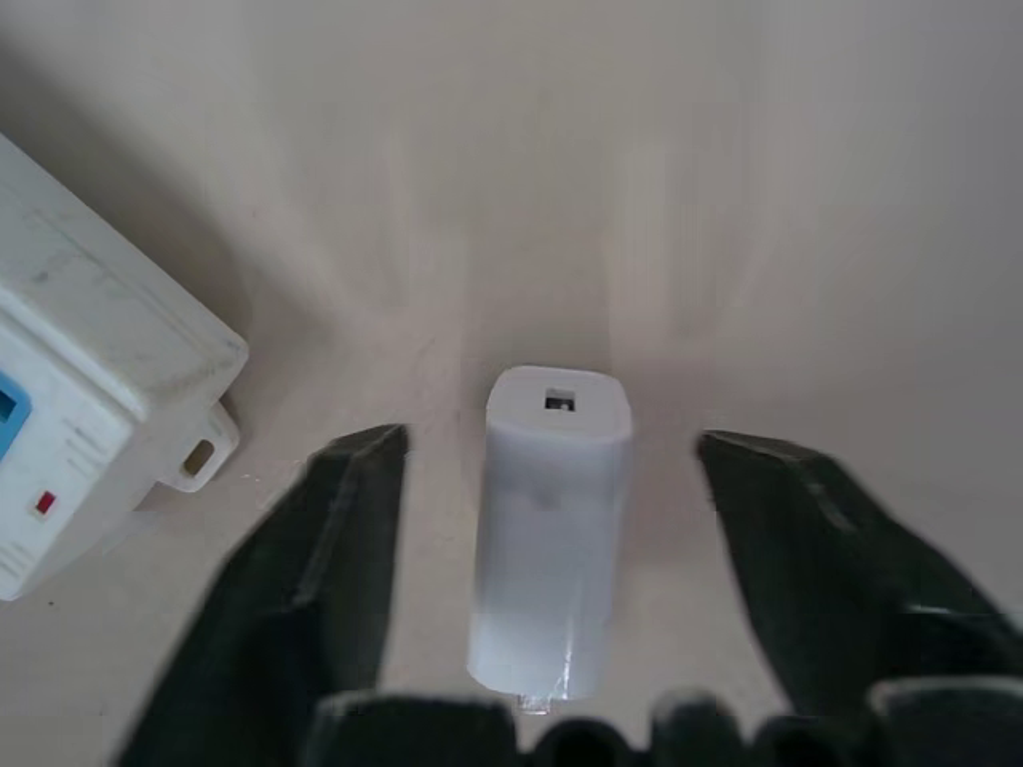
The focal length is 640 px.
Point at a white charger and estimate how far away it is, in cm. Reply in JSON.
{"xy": [560, 424], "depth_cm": 10.0}
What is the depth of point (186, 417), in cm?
10.9
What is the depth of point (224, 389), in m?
0.116
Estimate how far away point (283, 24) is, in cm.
10.6
